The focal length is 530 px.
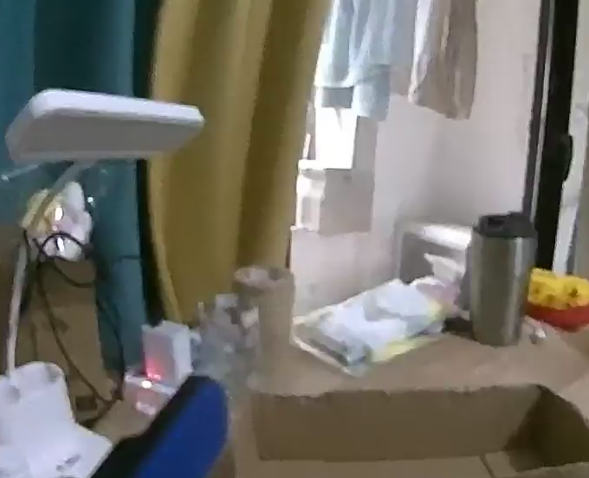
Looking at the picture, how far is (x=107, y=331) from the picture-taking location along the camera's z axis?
0.568 m

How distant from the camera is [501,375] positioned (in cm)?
57.8

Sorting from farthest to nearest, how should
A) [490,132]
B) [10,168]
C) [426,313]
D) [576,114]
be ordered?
[490,132]
[576,114]
[426,313]
[10,168]

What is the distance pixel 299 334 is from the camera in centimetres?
69.5

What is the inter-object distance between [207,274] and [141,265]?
0.274 feet

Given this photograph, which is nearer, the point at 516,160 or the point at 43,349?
the point at 43,349

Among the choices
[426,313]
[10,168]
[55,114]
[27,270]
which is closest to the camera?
[55,114]

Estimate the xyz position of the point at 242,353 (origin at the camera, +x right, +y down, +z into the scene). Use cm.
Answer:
(-5.4, 11.1, 51.5)

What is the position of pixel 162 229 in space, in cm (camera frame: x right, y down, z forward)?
(-15.5, -1.0, 60.8)

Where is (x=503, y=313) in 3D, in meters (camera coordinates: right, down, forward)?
(0.269, 0.098, 0.649)

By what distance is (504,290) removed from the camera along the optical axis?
64.2 cm

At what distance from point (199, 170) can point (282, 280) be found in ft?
0.514

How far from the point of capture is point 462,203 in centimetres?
174.2

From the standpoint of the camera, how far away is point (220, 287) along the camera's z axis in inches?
26.10

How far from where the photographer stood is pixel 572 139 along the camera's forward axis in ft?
3.926

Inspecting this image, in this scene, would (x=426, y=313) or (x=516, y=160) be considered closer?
(x=426, y=313)

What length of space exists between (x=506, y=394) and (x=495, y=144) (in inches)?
54.30

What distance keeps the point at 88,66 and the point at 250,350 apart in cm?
32.1

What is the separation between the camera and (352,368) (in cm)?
61.4

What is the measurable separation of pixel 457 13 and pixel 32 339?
133.7cm

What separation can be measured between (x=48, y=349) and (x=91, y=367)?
4.8 cm

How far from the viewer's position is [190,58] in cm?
56.8

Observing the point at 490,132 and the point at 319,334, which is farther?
the point at 490,132
